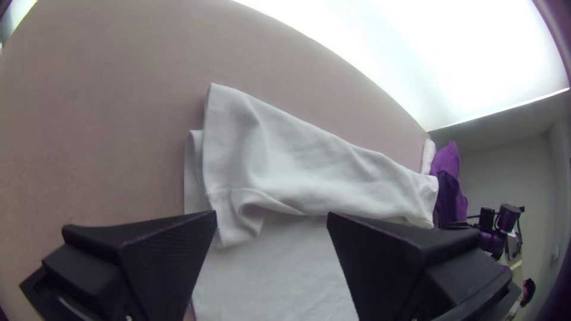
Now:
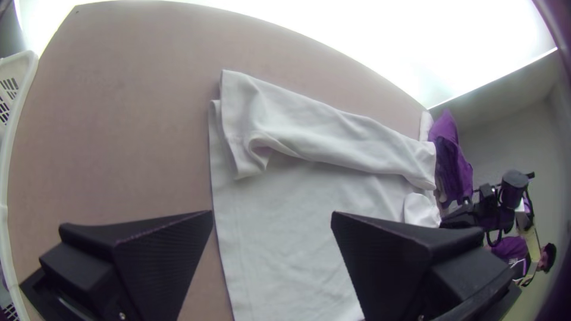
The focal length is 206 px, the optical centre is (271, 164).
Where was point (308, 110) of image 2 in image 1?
[318, 146]
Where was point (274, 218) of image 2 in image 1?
[264, 286]
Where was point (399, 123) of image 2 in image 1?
[405, 154]
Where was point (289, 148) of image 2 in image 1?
[292, 206]
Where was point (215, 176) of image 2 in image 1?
hidden
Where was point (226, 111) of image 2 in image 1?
[211, 150]
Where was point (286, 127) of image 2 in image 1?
[291, 176]
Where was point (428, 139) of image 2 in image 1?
[430, 172]
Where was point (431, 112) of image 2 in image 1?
[429, 135]
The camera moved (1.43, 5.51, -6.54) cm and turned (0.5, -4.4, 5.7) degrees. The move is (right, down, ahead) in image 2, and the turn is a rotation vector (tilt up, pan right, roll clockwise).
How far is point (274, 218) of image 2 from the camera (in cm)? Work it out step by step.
In image 1: (264, 286)
Lens distortion: too large to triangulate
Depth ≈ 23.8 cm
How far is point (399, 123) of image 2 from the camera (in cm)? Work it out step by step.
In image 1: (405, 154)
Lens distortion: too large to triangulate
Depth ≈ 47.2 cm
